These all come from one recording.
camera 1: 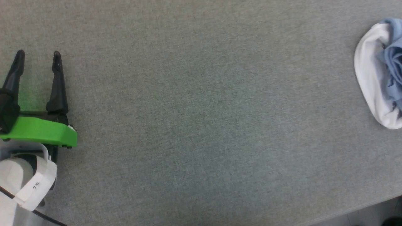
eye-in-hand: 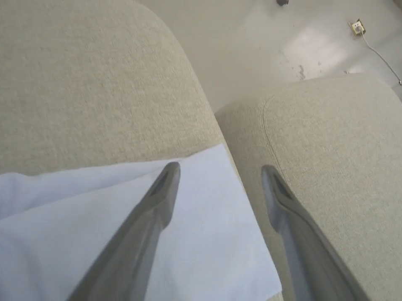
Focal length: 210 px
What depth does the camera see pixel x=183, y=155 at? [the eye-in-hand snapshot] 9.0 inches.
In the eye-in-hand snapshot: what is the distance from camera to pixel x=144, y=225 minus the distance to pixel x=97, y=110 -4.9 inches.
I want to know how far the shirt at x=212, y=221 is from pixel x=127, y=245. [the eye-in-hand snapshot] 6.4 inches.
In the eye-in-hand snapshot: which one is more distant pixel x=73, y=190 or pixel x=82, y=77 Pixel x=82, y=77.
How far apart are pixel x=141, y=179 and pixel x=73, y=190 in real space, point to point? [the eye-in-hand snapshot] 2.1 inches.
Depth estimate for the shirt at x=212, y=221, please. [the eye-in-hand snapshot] 8.6 inches.
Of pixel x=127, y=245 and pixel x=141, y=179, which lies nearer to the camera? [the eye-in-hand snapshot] Pixel x=127, y=245.
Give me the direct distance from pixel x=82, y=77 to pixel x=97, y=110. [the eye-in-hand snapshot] 1.5 inches.
